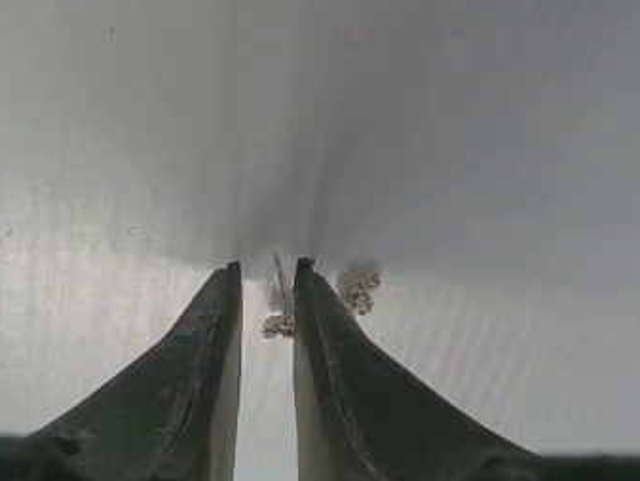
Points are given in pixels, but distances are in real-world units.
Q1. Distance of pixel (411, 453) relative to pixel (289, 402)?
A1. 99 mm

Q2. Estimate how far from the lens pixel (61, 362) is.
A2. 165 mm

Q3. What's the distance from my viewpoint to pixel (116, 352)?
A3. 164 mm

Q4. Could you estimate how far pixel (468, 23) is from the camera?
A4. 139 mm

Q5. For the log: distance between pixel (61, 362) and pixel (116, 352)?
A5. 12 mm

